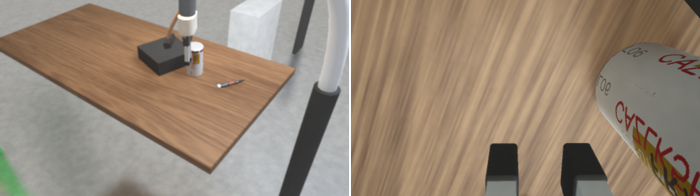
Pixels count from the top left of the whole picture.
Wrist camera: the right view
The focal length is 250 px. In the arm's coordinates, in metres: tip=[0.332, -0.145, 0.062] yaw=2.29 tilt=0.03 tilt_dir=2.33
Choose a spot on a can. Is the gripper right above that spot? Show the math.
Can: at (666, 120)
Spot straight below the gripper: (521, 79)
Gap right in the picture ≈ 0.056 m
Gap up in the picture ≈ 0.008 m (as if seen from straight overhead; perspective puts the point's pixel below the landing spot)
Picture right, in the arm's axes = (cos(yaw), sin(yaw)) = (cos(2.29), sin(2.29)) = (-0.659, 0.752)
Picture up, in the arm's axes = (-sin(yaw), cos(yaw)) = (-0.752, -0.659)
Move = gap right × picture right + gap up × picture up = 0.056 × (-0.659, 0.752) + 0.008 × (-0.752, -0.659) = (-0.043, 0.037) m
New position = tip + move = (0.332, -0.145) + (-0.043, 0.037) = (0.289, -0.108) m
Distance to move = √((-0.043)² + 0.037²) = 0.057 m
Lined up (within 0.02 m)? 0.057 ≥ 0.02, so no
